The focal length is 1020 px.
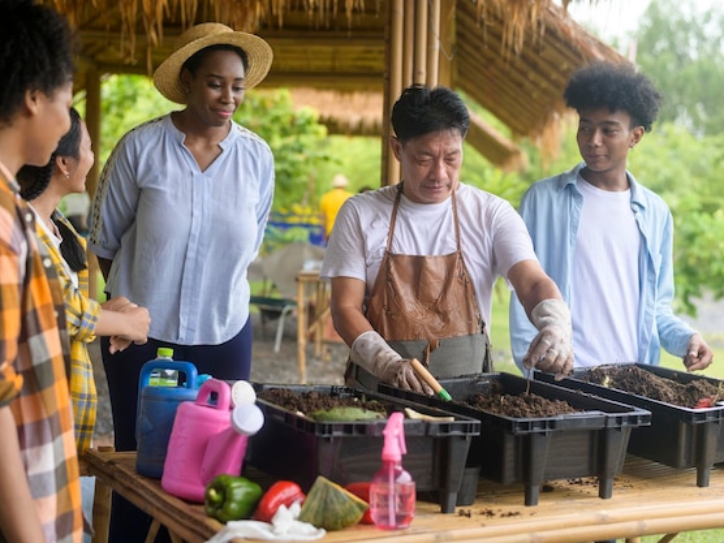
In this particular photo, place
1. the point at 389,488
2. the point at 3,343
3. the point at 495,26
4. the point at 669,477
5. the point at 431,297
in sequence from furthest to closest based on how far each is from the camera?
the point at 495,26, the point at 431,297, the point at 669,477, the point at 389,488, the point at 3,343

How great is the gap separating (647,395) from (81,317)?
57.1 inches

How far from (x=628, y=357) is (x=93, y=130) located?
26.0ft

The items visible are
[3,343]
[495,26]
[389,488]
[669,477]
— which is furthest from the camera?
[495,26]

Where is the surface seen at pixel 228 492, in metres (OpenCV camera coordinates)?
(-0.26, 0.44, 2.02)

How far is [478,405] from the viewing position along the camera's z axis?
97.7 inches

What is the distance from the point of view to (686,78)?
101ft

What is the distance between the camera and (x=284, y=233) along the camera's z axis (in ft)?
45.4

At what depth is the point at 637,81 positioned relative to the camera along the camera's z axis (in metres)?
3.35

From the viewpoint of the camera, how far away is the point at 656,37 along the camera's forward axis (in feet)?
115

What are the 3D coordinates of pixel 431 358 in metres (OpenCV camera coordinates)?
(0.21, 0.26, 3.02)

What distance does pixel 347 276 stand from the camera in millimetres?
3008

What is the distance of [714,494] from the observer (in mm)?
2430

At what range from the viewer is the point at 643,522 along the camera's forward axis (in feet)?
7.47

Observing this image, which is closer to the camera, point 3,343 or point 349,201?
point 3,343

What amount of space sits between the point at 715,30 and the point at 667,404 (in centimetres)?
3561

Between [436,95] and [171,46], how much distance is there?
6.50 m

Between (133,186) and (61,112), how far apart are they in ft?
5.02

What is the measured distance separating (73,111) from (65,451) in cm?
129

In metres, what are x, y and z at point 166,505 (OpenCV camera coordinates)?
(-0.41, 0.49, 2.15)

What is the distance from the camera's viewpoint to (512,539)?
6.91 feet

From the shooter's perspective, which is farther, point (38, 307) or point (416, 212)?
point (416, 212)

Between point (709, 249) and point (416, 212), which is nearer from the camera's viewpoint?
point (416, 212)
